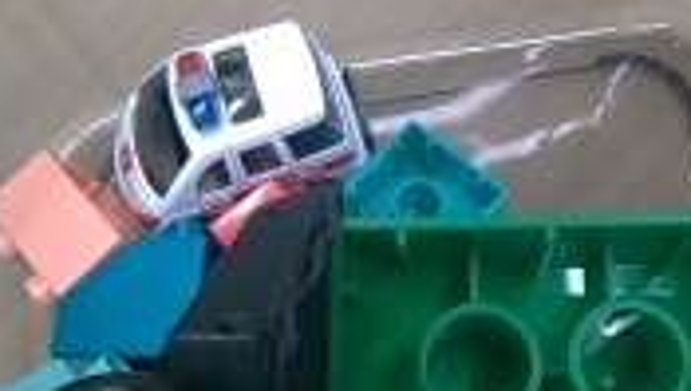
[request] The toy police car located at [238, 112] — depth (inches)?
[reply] That's 8.1 in.
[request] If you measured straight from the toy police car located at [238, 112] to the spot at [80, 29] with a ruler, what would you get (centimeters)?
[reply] roughly 9.1 cm
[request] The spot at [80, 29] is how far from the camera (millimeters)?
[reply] Roughly 273 mm.
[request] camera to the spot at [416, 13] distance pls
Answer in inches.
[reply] Estimated at 10.3 in.
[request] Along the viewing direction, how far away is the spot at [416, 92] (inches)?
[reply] Estimated at 9.7 in.
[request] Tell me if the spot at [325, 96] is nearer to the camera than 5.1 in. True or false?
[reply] false
